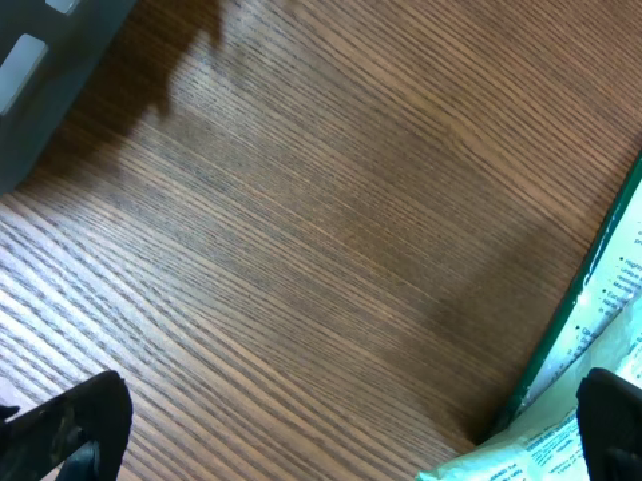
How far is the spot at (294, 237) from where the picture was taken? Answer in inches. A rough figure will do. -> 7
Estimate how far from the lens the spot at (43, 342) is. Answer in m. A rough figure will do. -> 0.20
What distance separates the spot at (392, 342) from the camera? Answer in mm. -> 186
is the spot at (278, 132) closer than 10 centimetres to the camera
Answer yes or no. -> no
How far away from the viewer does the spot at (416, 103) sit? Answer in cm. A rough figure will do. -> 18
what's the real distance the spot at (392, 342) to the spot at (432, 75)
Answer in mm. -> 114
